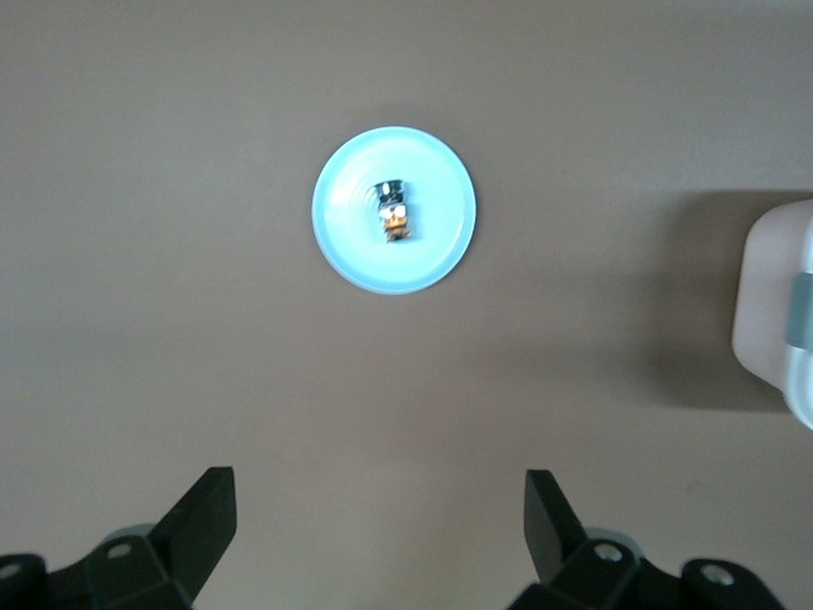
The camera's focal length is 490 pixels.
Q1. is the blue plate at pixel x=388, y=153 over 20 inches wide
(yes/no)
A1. no

